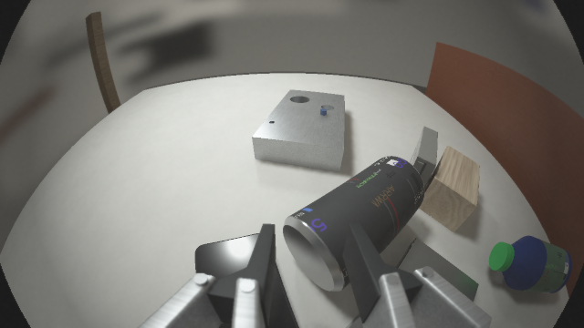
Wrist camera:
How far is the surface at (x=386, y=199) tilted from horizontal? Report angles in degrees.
19 deg
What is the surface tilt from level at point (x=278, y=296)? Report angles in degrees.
0 deg
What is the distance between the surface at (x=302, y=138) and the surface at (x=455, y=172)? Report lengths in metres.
0.194 m
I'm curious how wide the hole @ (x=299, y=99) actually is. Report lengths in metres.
0.037 m
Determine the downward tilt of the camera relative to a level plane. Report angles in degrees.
40 deg
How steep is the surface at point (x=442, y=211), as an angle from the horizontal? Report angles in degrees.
90 deg
